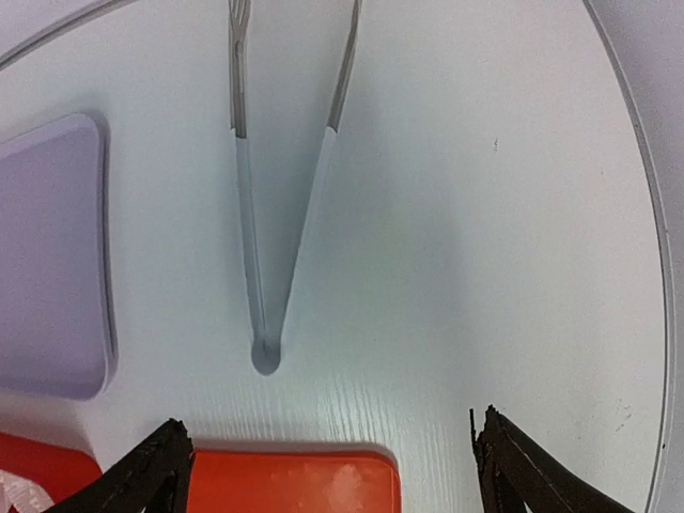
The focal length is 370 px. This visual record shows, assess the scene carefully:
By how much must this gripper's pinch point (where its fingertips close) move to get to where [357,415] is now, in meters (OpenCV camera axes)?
(0.015, 0.046, 0.121)

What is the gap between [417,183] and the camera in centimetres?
21.9

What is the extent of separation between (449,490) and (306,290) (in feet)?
0.55

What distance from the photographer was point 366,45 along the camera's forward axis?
22.5 centimetres

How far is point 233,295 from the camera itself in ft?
0.72

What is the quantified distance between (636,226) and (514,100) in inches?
5.21

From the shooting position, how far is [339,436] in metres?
0.21

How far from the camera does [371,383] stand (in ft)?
0.70

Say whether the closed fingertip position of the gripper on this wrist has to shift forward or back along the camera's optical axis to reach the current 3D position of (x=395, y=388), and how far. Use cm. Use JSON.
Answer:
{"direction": "forward", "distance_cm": 12.0}

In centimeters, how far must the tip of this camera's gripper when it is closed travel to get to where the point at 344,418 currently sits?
13.0

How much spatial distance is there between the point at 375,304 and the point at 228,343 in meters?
0.10

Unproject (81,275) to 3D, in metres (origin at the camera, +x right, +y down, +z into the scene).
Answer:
(-0.184, 0.013, 0.224)

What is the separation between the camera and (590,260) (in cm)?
21.1

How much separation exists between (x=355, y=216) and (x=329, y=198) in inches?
0.75

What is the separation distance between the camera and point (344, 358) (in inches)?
8.50

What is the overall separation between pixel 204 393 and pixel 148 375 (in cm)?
4.4

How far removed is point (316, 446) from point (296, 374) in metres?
0.05

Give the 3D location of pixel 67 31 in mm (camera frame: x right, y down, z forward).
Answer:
(-258, -218, 243)

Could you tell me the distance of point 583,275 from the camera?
211 millimetres

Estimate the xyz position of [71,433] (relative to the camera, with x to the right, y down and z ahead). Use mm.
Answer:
(-214, 143, 222)

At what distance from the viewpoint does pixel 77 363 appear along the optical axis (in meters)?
0.22

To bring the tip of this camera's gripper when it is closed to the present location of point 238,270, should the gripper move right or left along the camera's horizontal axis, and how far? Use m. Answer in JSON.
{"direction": "left", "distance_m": 0.058}
